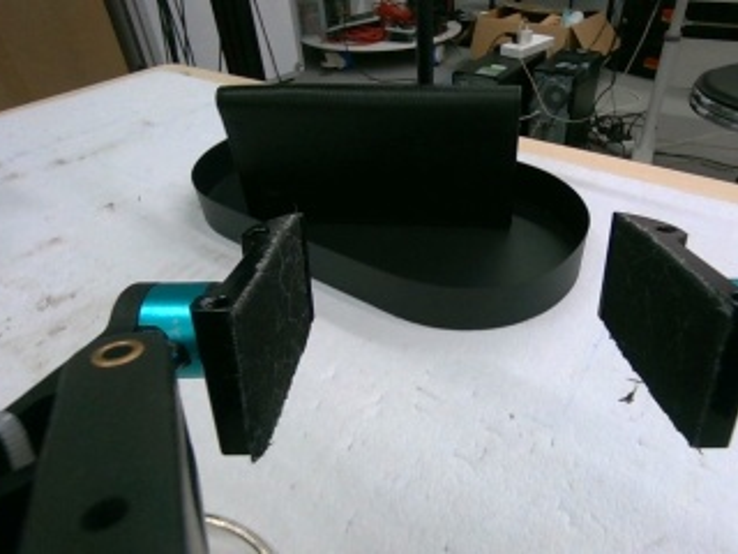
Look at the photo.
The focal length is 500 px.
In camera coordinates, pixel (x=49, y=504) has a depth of 2.1 in.
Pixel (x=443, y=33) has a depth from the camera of 113.7 in.
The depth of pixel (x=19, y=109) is 24.1 in.
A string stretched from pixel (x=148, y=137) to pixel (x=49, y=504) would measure 20.7 in.
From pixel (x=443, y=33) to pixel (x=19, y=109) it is 107.0 in.
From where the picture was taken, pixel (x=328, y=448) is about 8.6 in away.
